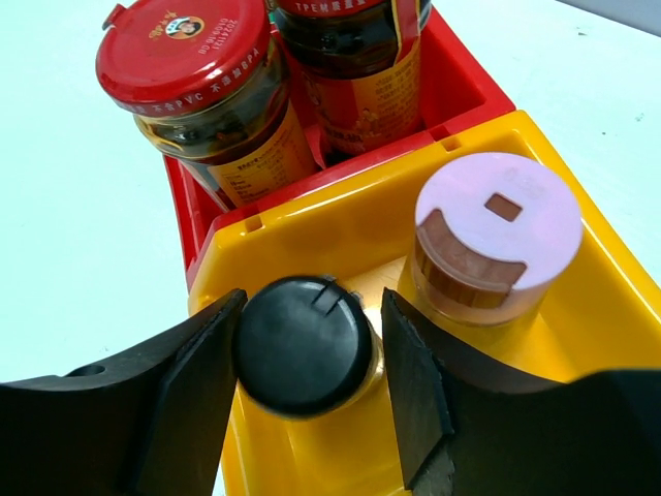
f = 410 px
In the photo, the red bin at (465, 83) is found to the right of the gripper.
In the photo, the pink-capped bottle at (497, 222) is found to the right of the gripper.
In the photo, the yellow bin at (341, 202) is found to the right of the gripper.
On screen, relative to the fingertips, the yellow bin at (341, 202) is higher.
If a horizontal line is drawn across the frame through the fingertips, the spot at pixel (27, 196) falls above it.
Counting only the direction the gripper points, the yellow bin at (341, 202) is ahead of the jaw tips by 4.0cm.
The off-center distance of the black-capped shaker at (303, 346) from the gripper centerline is 0.1cm to the left.
